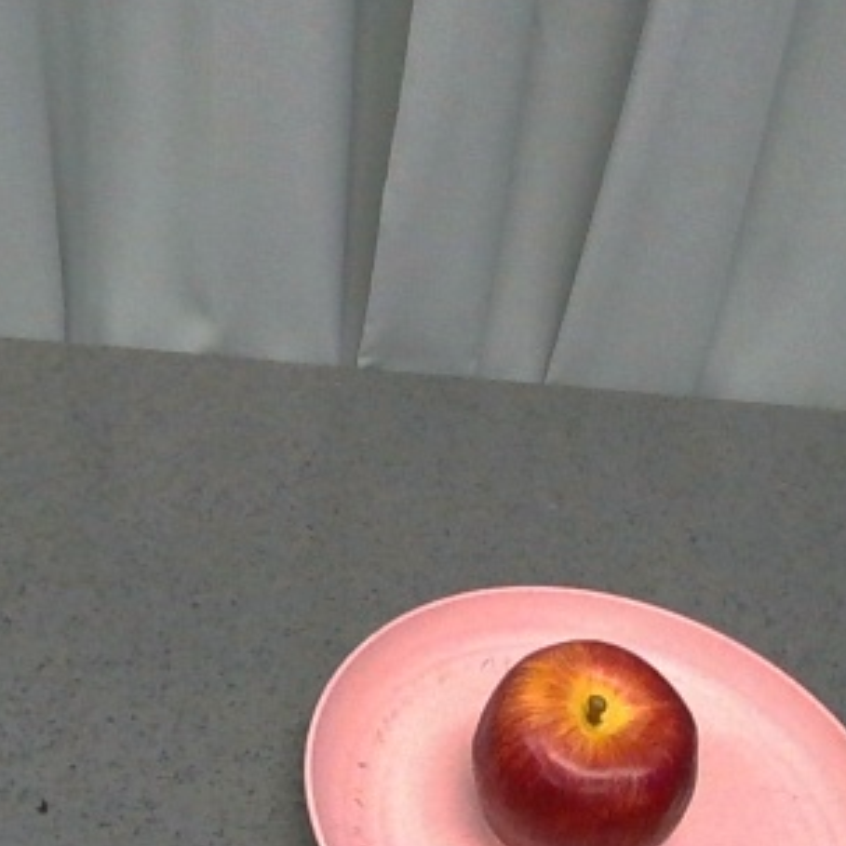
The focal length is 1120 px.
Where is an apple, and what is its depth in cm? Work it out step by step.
Pixel: (584, 749)
Edges: (502, 678), (664, 840)
Size in pixels = √((664 − 502)² + (840 − 678)²) = 229 px
Physical size ≈ 7.6 cm
Depth = focal length × physical size / size in pixels = 1120 × 7.6 / 229 = 37.2 cm
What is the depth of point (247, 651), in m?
0.510
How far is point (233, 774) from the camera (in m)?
0.449
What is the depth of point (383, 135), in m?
0.671
